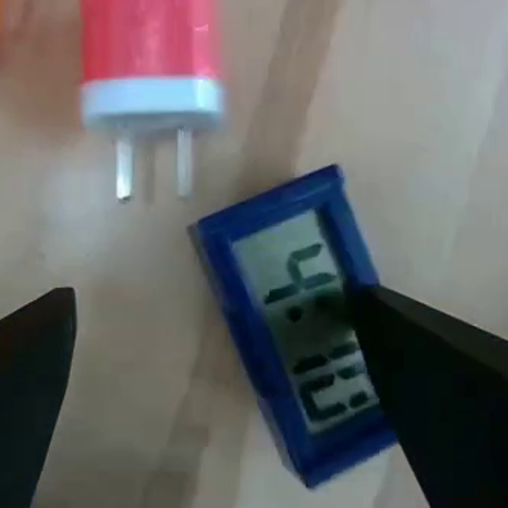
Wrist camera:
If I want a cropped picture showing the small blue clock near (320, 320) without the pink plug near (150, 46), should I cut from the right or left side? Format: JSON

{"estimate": "left"}

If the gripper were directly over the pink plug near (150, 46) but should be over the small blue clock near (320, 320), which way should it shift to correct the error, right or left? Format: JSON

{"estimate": "right"}

